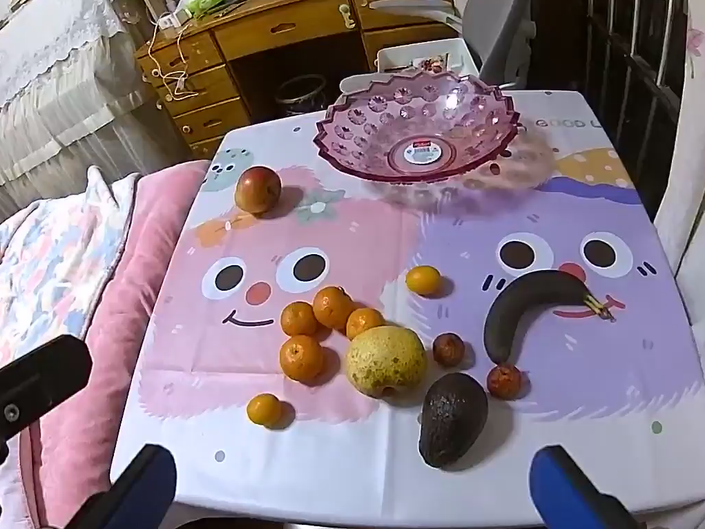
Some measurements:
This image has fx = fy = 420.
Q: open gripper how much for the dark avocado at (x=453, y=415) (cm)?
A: about 5.5 cm
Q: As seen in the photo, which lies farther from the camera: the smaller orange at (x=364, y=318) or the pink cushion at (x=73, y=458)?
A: the pink cushion
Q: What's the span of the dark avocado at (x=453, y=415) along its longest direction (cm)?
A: about 7.9 cm
